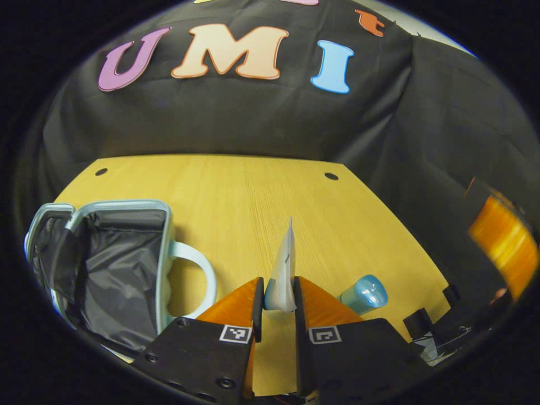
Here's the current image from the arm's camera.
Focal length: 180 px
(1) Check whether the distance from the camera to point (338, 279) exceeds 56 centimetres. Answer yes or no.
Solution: No.
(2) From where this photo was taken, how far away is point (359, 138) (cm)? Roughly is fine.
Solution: 66 centimetres.
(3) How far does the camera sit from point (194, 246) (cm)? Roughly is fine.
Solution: 29 centimetres.
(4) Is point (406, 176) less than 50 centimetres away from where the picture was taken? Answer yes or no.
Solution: No.
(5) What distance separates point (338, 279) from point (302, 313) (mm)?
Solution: 236 millimetres.
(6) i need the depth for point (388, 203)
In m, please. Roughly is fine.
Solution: 0.69 metres.
